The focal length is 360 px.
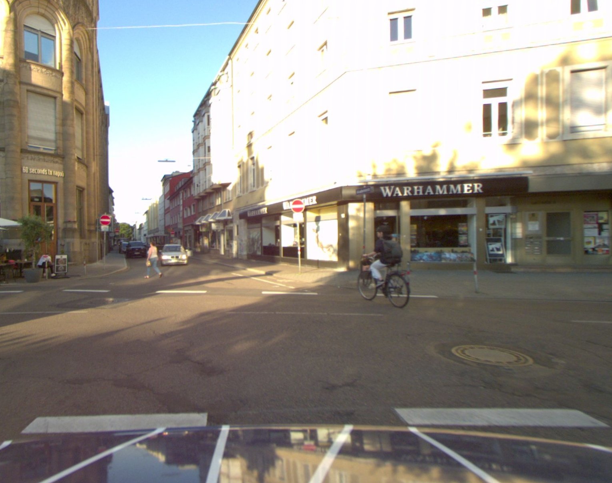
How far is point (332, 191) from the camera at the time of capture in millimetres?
17371

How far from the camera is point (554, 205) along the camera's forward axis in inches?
668

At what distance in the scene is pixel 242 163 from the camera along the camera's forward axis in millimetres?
28801

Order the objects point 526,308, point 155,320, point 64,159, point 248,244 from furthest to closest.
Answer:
point 248,244
point 64,159
point 526,308
point 155,320

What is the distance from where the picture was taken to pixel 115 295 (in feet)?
31.6

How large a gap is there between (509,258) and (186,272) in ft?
47.1

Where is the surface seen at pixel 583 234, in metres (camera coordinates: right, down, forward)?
(10.23, -0.28, 16.88)

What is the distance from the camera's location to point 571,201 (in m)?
16.9

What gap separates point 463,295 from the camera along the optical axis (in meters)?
11.4

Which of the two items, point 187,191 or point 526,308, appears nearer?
point 526,308

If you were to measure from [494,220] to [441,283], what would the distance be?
5.29 meters

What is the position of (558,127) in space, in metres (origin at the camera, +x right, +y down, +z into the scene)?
(8.94, -4.22, 16.05)

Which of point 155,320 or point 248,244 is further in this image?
point 248,244

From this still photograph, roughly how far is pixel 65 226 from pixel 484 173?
2249 cm

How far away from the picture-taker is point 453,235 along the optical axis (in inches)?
792

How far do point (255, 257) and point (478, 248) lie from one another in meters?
14.5

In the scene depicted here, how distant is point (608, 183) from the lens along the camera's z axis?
612 inches

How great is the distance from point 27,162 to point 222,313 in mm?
19426

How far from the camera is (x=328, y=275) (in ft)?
53.0

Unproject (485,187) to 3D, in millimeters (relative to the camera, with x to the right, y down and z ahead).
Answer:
(6340, -2030, 15558)

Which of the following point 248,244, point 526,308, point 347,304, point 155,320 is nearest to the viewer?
point 155,320

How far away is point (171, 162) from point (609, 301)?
24.7 metres
